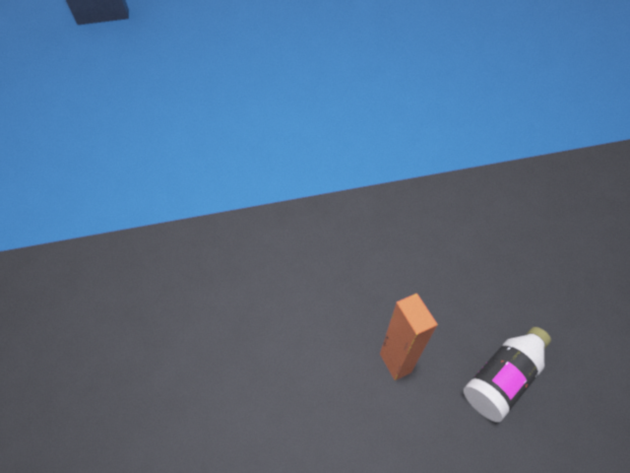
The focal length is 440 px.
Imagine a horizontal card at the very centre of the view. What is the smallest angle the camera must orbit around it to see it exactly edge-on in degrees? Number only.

55

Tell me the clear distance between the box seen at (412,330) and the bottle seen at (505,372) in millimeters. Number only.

70

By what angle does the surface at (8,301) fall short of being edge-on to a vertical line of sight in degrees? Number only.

90

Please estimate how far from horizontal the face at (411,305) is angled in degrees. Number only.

0

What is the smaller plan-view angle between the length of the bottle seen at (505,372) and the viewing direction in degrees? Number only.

48

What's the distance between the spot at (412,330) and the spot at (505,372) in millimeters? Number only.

180

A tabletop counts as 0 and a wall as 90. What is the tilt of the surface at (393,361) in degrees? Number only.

90

